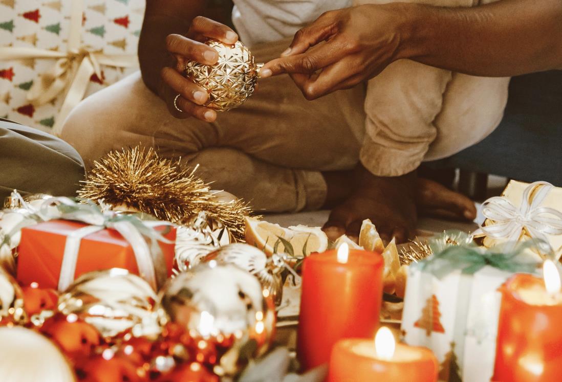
longest side of the red pillar candle at pixel (338,301): 108 mm
the red pillar candle at pixel (338,301) est. width: 69 mm
the gold bauble at pixel (221,311) longest visible dimension: 89 mm
lens-to-red gift box at pixel (89,255) distance: 755 mm
approx. length of the red gift box at pixel (89,255): 134 mm
